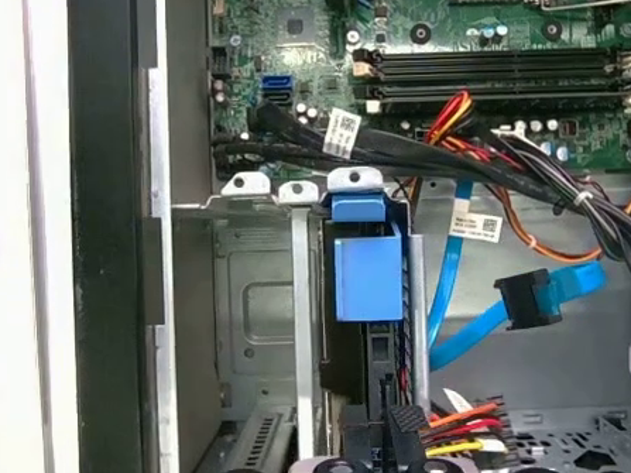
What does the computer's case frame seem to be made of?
Bare grey metal

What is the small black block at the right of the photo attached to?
The small black block is on a flat light-blue cable.

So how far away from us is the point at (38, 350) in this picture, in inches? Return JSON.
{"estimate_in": 13.7}

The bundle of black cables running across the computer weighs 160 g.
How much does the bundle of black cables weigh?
The bundle of black cables weighs 160 g.

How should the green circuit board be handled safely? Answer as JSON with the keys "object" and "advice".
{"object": "green circuit board", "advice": "Switch off and unplug the power, ground yourself against static, and hold the board only by its edges."}

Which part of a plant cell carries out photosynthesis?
The chloroplast

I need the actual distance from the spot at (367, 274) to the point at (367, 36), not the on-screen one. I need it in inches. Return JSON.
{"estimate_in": 7.4}

